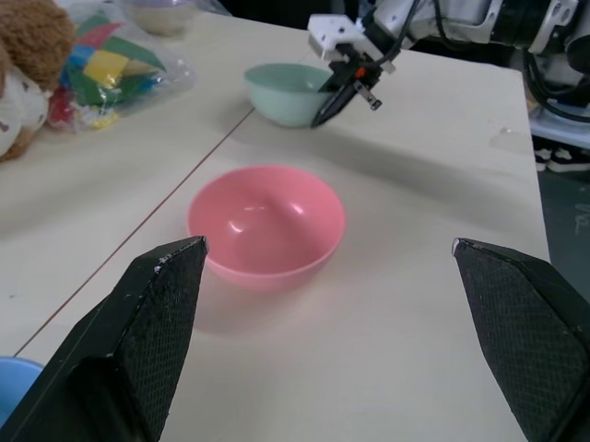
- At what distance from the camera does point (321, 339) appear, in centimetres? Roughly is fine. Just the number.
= 28
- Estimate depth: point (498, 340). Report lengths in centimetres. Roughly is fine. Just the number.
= 8
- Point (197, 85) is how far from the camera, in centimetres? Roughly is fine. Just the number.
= 55
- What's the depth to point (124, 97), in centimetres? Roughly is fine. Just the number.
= 46
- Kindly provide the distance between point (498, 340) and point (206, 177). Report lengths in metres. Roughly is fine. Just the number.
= 0.36
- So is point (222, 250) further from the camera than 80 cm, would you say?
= No
